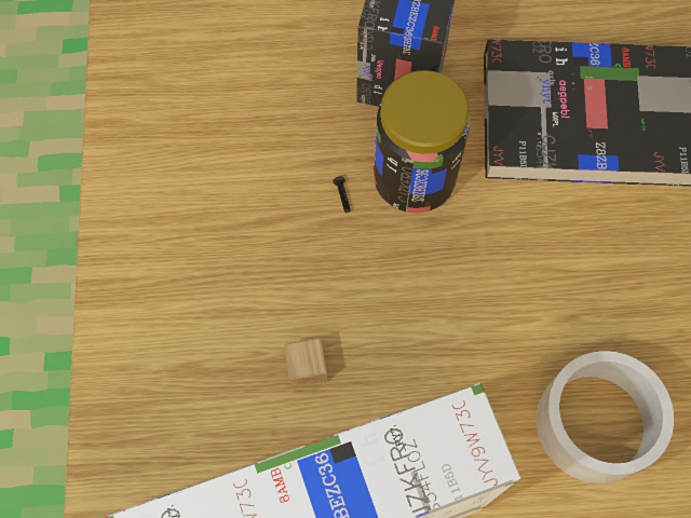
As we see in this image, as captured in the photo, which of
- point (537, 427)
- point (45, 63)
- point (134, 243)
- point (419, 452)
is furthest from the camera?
point (45, 63)

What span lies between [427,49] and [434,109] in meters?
0.068

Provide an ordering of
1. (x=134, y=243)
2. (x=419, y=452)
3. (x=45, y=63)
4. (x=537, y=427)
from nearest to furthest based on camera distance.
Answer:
(x=419, y=452), (x=537, y=427), (x=134, y=243), (x=45, y=63)

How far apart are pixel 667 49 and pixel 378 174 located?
29.1 centimetres

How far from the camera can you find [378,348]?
0.738 meters

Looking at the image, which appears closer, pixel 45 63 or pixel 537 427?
pixel 537 427

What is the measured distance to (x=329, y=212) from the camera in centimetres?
78.2

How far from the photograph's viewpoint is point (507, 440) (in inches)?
27.96

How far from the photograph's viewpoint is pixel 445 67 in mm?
834

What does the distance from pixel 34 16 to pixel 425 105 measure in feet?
3.770

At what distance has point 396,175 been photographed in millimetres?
721

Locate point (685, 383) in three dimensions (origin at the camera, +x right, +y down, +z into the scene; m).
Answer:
(0.271, 0.100, 0.726)

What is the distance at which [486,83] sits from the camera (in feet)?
2.711

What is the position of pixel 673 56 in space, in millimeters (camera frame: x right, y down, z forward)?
(291, -180, 809)

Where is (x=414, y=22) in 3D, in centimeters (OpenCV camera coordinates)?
(5.4, -18.6, 71.6)

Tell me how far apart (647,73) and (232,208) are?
383 mm

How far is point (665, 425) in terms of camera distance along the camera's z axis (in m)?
0.666

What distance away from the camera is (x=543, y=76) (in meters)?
0.802

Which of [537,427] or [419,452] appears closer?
[419,452]

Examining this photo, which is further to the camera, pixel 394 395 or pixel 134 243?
pixel 134 243

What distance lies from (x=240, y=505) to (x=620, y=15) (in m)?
0.593

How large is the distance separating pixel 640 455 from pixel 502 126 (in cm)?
29.4

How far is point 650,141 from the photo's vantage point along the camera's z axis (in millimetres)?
778
